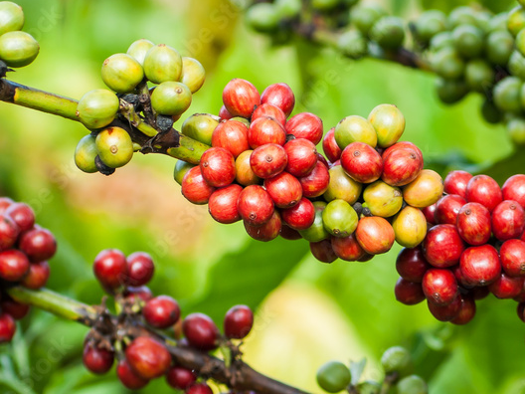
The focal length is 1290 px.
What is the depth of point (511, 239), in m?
0.404
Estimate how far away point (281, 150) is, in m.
0.387
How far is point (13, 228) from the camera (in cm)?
48.5
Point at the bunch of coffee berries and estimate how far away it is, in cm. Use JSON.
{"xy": [304, 180], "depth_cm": 39.9}
